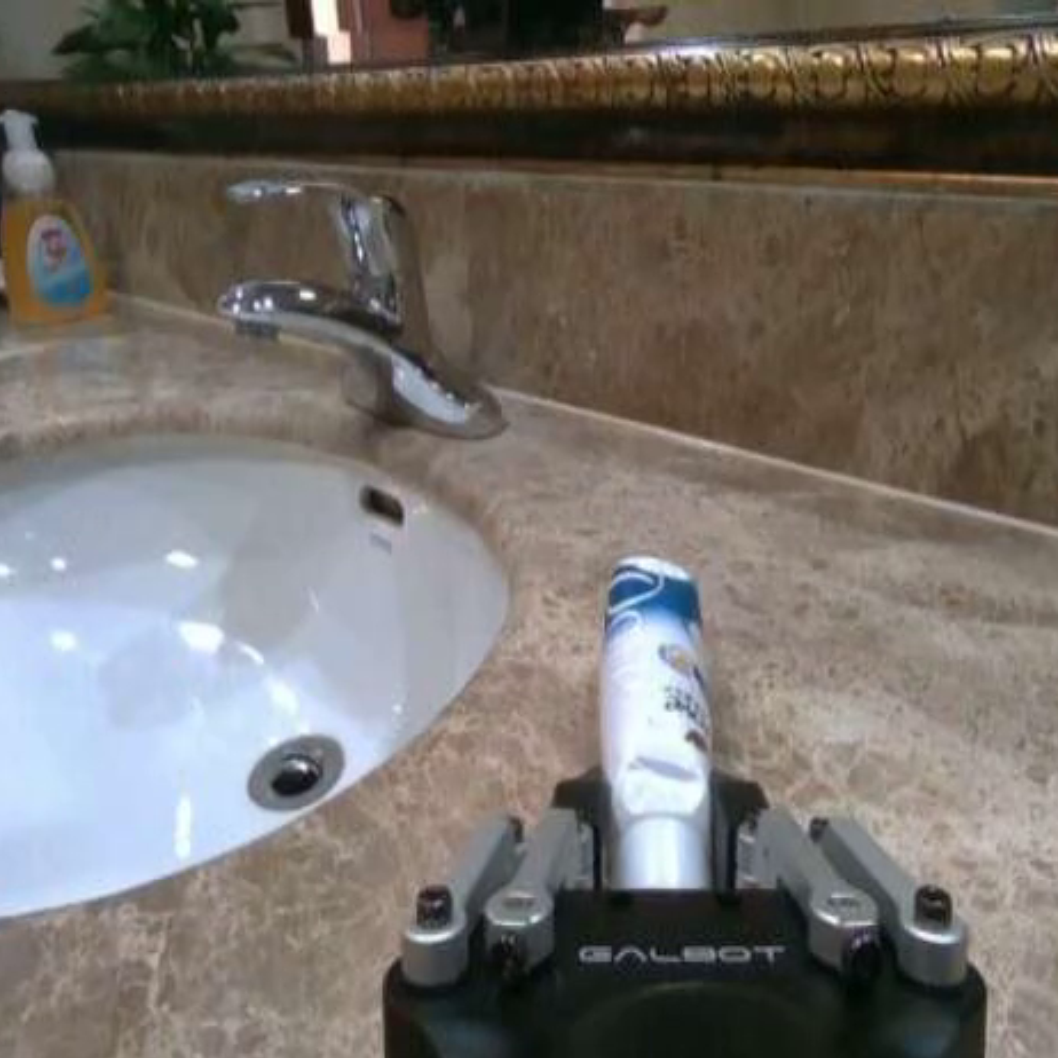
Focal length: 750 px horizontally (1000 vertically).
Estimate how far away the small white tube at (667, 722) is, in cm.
22.5
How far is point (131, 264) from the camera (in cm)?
87.7
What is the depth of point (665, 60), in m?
0.435
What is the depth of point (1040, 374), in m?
0.367
